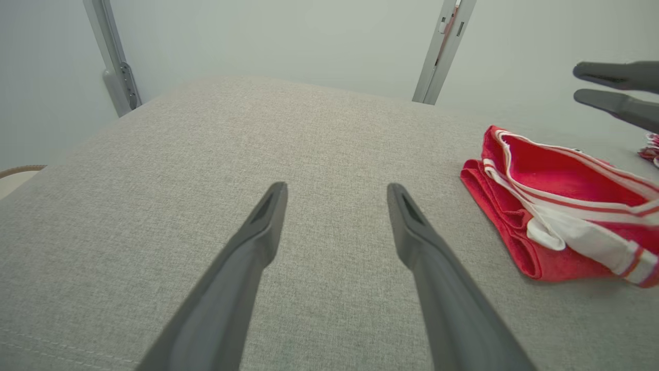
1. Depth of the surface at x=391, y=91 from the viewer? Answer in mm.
The camera is 787 mm from the surface at x=391, y=91.
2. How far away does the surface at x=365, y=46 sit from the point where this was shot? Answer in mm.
Looks like 723 mm.
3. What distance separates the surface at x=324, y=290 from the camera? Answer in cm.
About 18.5 cm.
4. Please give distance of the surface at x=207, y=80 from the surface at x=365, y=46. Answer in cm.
Approximately 46.6 cm.
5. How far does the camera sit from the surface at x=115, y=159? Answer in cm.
About 26.0 cm.
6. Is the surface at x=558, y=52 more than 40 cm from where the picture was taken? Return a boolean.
True
